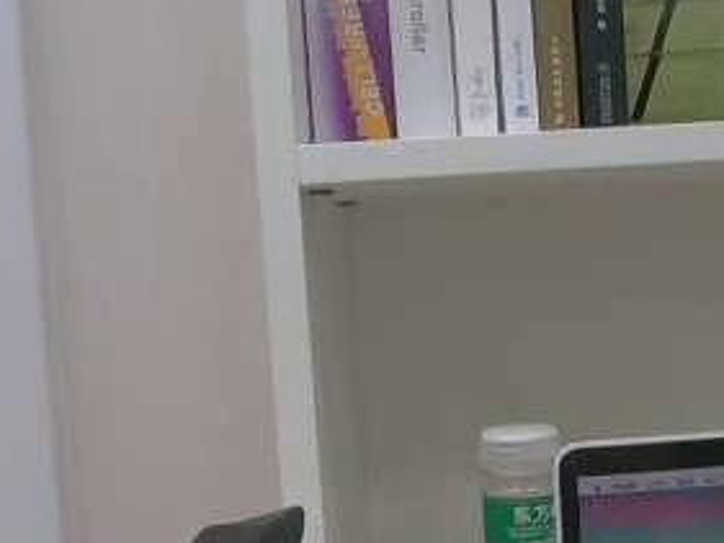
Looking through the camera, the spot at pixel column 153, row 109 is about 28.4in away.
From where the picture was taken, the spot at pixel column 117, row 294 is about 28.7in away.
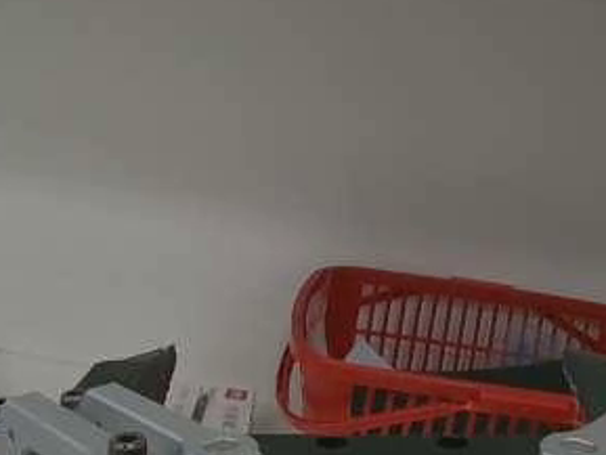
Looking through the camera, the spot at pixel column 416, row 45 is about 22.1in away.
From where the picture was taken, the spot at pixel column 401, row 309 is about 23.5in away.
